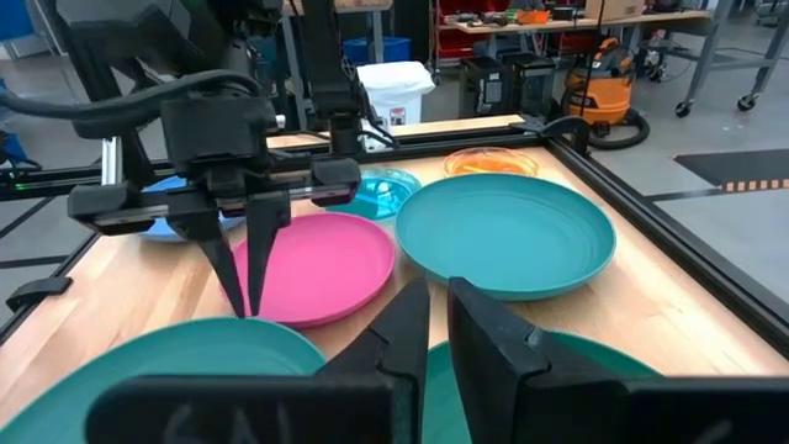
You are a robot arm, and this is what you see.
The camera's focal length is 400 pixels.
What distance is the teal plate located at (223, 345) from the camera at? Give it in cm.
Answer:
35.6 centimeters
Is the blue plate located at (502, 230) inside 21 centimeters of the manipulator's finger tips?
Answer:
no
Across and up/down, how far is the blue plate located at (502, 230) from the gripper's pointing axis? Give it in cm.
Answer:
12.2 centimeters to the right, then 12.9 centimeters down
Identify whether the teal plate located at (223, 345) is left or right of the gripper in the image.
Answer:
left
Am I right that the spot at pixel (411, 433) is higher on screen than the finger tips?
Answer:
no
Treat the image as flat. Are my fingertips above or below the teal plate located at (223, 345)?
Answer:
above
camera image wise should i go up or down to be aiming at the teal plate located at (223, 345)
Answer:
down
